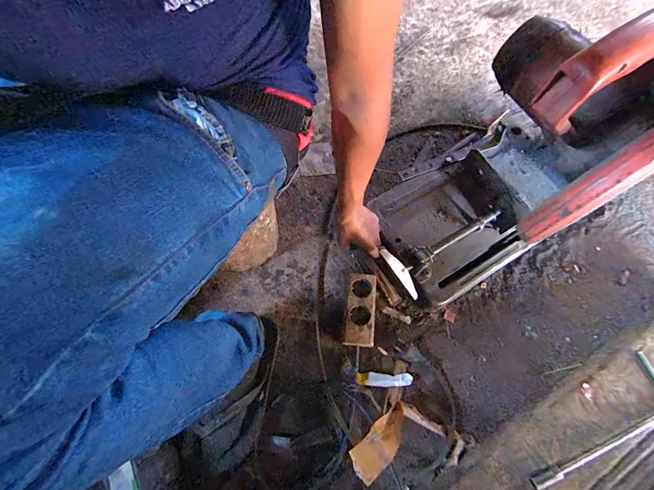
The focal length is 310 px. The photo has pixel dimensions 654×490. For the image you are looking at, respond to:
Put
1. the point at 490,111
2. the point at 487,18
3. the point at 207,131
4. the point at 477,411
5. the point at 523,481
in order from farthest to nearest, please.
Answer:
the point at 487,18 > the point at 490,111 > the point at 477,411 > the point at 523,481 > the point at 207,131

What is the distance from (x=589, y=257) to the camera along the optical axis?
2.272 feet

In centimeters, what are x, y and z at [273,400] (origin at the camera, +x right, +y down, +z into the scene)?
(-10.0, 29.0, 57.6)

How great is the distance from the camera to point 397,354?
1.995 feet

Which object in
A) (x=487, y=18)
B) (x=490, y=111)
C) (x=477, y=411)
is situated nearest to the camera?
(x=477, y=411)

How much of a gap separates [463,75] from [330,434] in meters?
0.982

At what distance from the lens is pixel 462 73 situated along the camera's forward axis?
894mm

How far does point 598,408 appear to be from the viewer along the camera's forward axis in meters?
0.538

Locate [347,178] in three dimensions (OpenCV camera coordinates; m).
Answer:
(0.031, -0.100, 0.465)

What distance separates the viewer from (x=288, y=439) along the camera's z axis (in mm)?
558

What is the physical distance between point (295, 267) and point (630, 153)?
0.535 meters

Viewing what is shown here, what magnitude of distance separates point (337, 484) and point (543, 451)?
34.9 cm

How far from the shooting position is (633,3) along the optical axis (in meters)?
1.008

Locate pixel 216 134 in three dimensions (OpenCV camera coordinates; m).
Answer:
(-0.097, -0.097, 0.270)

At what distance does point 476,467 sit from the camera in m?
0.522

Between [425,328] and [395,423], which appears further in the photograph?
[425,328]

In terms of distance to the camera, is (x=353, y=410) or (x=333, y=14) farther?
(x=353, y=410)

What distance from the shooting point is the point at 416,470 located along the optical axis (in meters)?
0.557

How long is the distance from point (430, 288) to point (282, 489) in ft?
1.419

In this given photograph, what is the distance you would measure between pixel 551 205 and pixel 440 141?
48.6 centimetres

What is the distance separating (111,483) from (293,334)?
1.097ft

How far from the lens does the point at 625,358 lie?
579 mm

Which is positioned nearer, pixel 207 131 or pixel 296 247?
pixel 207 131
